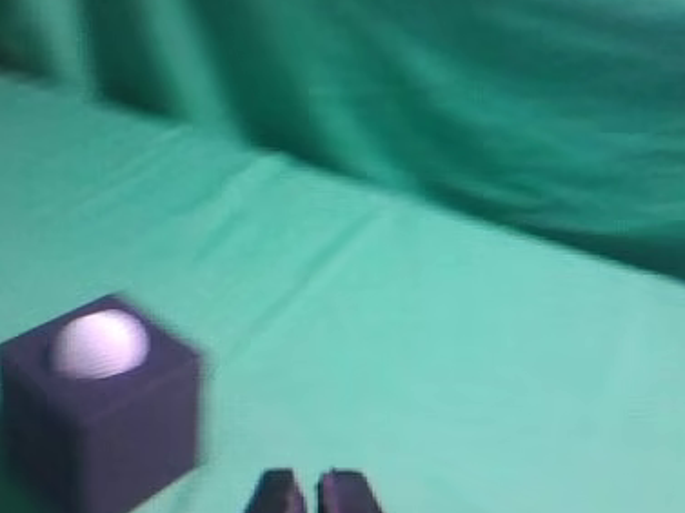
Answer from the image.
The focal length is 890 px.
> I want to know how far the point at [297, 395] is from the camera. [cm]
Approximately 57.0 cm
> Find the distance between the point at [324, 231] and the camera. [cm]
Approximately 74.9 cm
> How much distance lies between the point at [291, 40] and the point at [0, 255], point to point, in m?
Approximately 0.327 m
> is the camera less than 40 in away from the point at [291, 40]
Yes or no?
Yes
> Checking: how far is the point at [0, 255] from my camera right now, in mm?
Approximately 683 mm
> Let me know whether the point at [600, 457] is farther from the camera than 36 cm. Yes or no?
Yes
